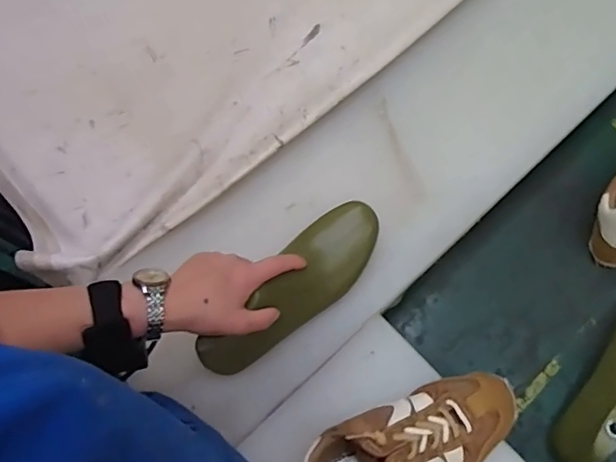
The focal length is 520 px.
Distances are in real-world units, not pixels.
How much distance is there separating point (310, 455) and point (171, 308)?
0.180m

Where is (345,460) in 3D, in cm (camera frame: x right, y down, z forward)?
(3.7, 22.4, 50.3)

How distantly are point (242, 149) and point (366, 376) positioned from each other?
316 millimetres

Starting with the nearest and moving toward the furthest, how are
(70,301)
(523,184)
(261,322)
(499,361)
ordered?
(70,301)
(261,322)
(499,361)
(523,184)

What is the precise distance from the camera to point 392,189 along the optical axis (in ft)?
1.981

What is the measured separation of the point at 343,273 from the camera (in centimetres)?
56.9

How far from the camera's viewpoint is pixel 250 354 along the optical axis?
534mm

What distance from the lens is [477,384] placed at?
496 mm

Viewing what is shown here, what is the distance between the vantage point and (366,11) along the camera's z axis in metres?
0.714

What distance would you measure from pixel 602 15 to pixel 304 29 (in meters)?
0.409

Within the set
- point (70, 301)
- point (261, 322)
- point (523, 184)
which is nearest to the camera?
point (70, 301)

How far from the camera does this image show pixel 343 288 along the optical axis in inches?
22.36

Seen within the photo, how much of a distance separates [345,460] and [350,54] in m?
0.501

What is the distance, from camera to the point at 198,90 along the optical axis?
0.719m

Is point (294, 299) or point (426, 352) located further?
point (426, 352)

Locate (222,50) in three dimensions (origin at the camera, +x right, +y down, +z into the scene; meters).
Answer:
(-0.118, -0.250, 0.720)

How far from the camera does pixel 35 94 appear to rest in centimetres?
72.5

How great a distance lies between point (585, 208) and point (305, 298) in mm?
381

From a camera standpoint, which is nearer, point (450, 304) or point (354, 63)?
point (450, 304)

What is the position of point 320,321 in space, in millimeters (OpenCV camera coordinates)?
(14, 100, 570)

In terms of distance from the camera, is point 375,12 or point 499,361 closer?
point 499,361

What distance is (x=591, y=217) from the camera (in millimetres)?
632

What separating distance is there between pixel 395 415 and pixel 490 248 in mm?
263
